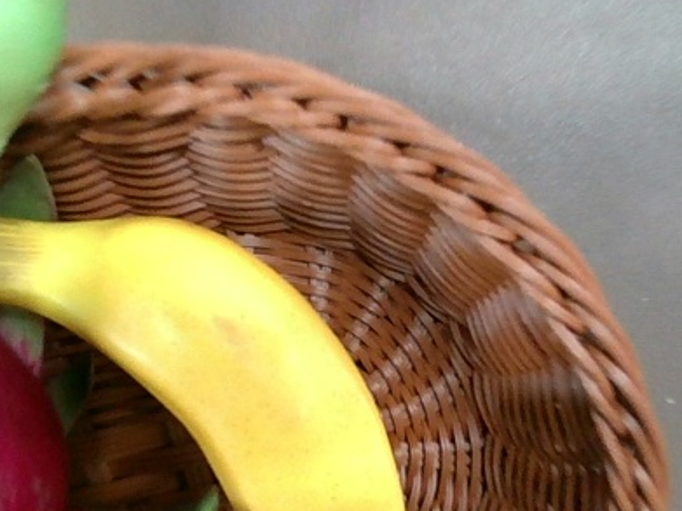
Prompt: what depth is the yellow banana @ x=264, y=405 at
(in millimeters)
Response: Approximately 133 millimeters.

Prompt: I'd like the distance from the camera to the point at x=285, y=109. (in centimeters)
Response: Approximately 15 centimeters.

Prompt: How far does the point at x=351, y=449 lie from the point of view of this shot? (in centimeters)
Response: Approximately 14 centimeters.

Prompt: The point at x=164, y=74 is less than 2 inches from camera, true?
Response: No.

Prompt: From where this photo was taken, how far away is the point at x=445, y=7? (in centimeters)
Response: Approximately 22 centimeters.

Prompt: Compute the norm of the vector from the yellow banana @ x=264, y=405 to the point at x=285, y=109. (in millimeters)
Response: Approximately 64 millimeters.

